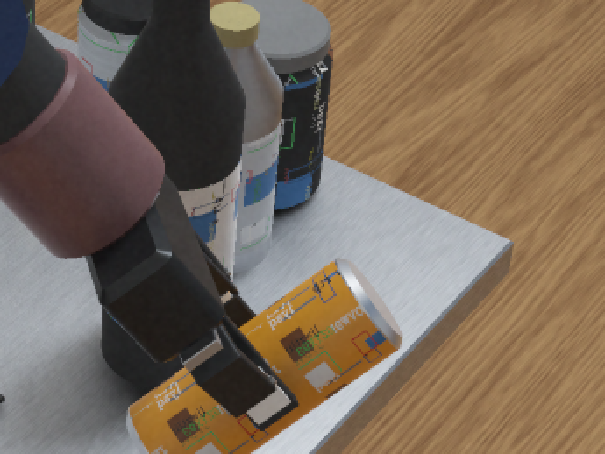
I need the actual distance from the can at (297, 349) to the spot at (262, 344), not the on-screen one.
0.02 meters

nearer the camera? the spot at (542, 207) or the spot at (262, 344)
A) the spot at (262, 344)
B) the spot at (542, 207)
A

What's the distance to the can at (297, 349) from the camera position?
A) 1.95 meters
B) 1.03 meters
B

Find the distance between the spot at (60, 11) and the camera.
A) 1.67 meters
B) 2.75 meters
B

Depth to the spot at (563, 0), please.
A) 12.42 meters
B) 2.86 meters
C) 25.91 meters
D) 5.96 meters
B

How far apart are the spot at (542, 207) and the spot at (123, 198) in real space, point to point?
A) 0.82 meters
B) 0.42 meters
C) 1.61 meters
C

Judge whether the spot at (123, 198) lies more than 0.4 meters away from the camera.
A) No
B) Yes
B

